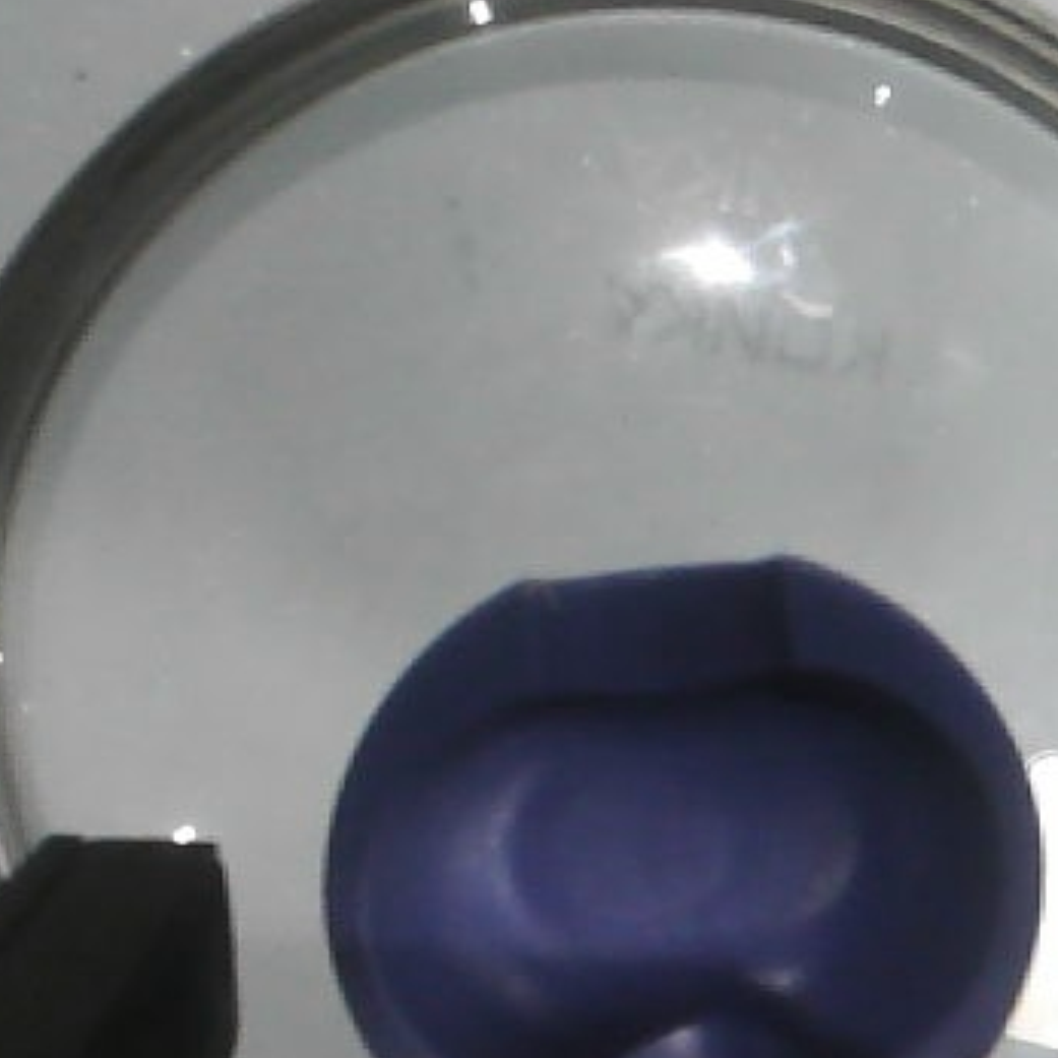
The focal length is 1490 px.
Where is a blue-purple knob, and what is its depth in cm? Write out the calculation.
Pixel: (675, 870)
Edges: (328, 927), (1036, 838)
Size in pixels = sqrt((1036 - 328)^2 + (927 - 838)^2) = 714 px
Actual size ≈ 6.0 cm
Depth = focal length * actual size / size in pixels = 1490 * 6.0 / 714 = 12.5 cm
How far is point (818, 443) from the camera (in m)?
0.175
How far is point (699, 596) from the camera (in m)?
0.126
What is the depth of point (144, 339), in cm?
17.0
